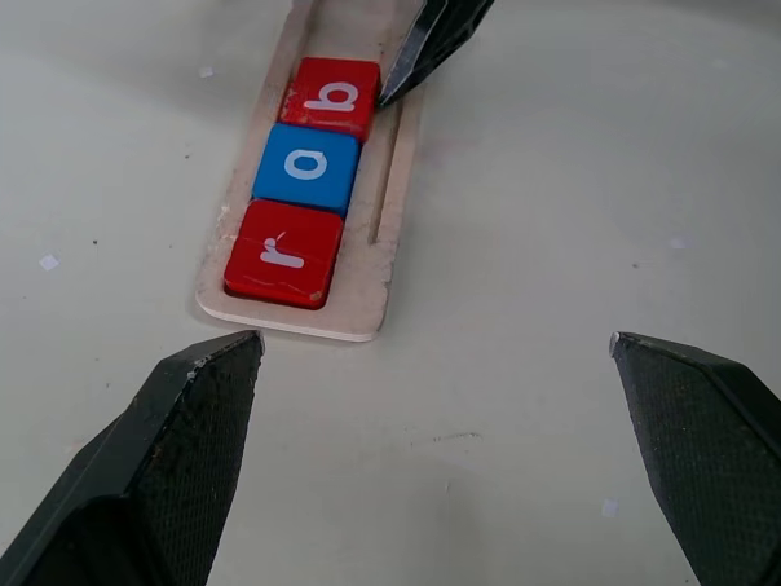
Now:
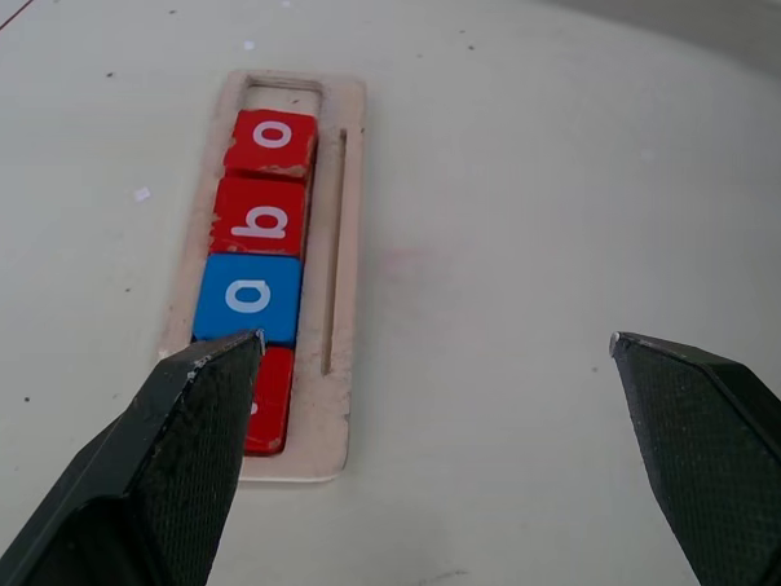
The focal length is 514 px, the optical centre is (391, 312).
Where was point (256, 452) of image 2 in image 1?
[299, 303]
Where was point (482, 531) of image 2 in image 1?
[502, 404]
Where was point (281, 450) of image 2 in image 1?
[322, 305]
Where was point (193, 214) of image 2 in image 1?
[263, 89]
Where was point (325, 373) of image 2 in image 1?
[371, 242]
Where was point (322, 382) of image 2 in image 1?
[368, 250]
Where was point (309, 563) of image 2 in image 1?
[336, 406]
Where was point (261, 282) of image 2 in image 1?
[319, 153]
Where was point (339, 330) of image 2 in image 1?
[389, 206]
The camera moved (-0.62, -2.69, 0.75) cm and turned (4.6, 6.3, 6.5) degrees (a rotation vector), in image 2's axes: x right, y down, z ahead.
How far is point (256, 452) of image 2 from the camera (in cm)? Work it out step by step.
Same point in image 1: (299, 303)
Lens distortion: small
With the camera's turn undone = (299, 303) rotated by (-4.6, -6.3, -6.5) degrees = (241, 359)
Parallax in y = 359 - 452 = -93 px
Pixels from centre = 359 - 312 = 47 px
Depth = (focal length * move down - pixels from centre * move ahead) / parallax = (514 * (-2.69) - 47 * 0.75) / (-93) = (-1382.66 - 35.25) / (-93) = -1417.91 / (-93) = 15.2 cm
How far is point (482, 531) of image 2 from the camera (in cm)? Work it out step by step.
Same point in image 1: (502, 404)
Lens distortion: small
With the camera's turn undone = (502, 404) rotated by (-4.6, -6.3, -6.5) degrees = (457, 435)
Parallax in y = 435 - 531 = -96 px
Pixels from centre = 435 - 312 = 123 px
Depth = (focal length * move down - pixels from centre * move ahead) / parallax = (514 * (-2.69) - 123 * 0.75) / (-96) = (-1382.66 - 92.25) / (-96) = -1474.91 / (-96) = 15.4 cm
